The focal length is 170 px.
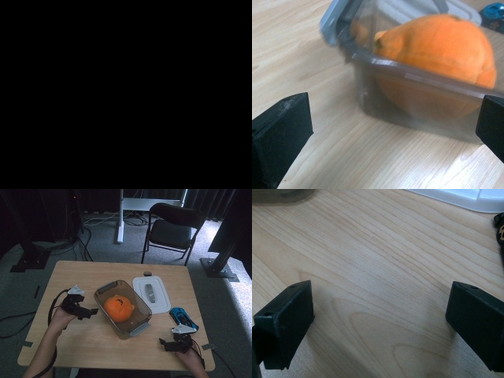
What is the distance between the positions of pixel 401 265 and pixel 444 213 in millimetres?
67

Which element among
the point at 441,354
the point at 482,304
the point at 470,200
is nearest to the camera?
the point at 482,304

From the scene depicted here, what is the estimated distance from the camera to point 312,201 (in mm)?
145

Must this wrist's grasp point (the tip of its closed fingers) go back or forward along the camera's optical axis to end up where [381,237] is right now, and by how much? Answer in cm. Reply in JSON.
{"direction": "forward", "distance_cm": 1.8}

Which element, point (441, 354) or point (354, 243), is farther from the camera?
point (354, 243)

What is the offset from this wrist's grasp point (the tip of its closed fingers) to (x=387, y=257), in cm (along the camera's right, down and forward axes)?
(0.8, -2.4, 0.9)

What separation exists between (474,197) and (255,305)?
180mm

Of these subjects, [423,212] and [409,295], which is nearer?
[409,295]

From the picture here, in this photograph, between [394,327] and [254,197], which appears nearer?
[394,327]

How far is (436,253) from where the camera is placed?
127 millimetres

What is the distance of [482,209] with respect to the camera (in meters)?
0.147

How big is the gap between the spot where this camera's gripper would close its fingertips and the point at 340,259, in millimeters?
35

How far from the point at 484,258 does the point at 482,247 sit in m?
0.011

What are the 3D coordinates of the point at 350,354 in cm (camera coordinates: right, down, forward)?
(-1.5, 3.8, 9.1)

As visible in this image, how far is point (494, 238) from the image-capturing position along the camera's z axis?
0.137 metres

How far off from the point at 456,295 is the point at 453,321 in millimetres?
18

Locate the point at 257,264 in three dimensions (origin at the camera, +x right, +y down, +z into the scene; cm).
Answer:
(-8.4, -1.4, 11.2)

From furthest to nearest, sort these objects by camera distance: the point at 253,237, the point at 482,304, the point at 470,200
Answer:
the point at 470,200, the point at 253,237, the point at 482,304

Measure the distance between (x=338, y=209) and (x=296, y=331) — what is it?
0.111 m

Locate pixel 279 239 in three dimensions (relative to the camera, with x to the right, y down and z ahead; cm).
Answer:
(-7.5, -3.3, 12.3)

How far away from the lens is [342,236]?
0.128 meters

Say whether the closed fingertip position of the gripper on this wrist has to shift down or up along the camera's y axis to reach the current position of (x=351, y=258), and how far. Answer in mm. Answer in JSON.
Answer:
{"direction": "up", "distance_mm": 24}

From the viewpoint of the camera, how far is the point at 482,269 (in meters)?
0.123

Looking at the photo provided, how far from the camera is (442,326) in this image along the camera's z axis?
0.335 ft

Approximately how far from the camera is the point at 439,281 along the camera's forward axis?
0.116 meters

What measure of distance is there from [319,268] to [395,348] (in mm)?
71

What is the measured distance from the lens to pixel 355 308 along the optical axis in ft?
0.338
